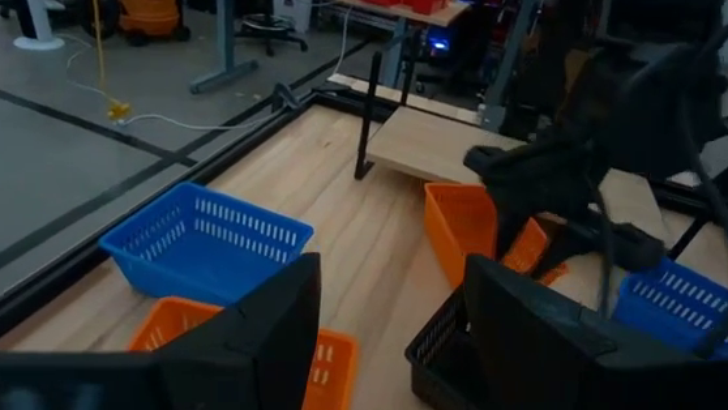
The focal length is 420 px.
Need depth of the spot at (x=29, y=116) from the camera. Answer in centimeters. Round it. Tell me briefly.
Depth: 220 cm.
Is the spot at (x=579, y=406) farther from the camera than the spot at (x=355, y=62)?
No.
how far is it the spot at (x=440, y=99) to the spot at (x=577, y=196)
Answer in centimeters. Round it. Tell me briefly.
Close to 314 cm.
depth check: the spot at (x=239, y=388) vs the spot at (x=485, y=406), which is farther
Tell me briefly.
The spot at (x=485, y=406), I'd say.
I'm trying to figure out if the spot at (x=577, y=196) or the spot at (x=440, y=99) is closer to the camera. Which? Tell me briefly.
Should be the spot at (x=577, y=196).
Now find how far the spot at (x=239, y=388) is from the spot at (x=579, y=406). Answer in centimeters. Round it. Tell me briefly.
Looks like 5 cm.
I'd like to know the distance between the spot at (x=355, y=62) and the spot at (x=485, y=406). Answer in centimeters. Round it. Answer in a sentence.
My estimate is 372 cm.
